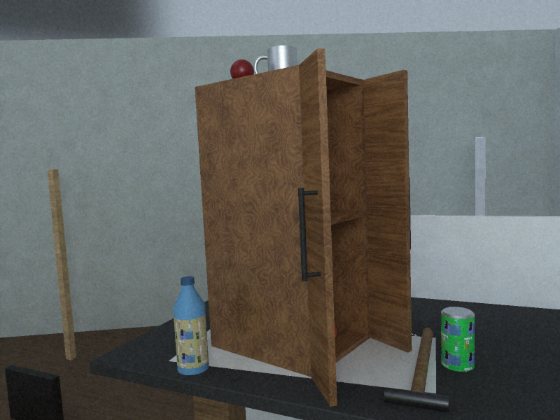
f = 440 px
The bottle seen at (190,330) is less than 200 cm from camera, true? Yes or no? yes
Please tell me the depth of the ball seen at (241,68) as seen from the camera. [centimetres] around 100.9 cm
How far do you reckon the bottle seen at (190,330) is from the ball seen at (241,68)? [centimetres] around 59.3 cm
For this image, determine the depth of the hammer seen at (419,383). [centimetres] around 83.5 cm
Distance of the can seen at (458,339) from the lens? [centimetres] around 91.0 cm
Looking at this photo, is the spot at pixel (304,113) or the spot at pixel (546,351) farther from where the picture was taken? the spot at pixel (546,351)
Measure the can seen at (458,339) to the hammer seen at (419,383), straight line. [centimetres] around 14.2 cm
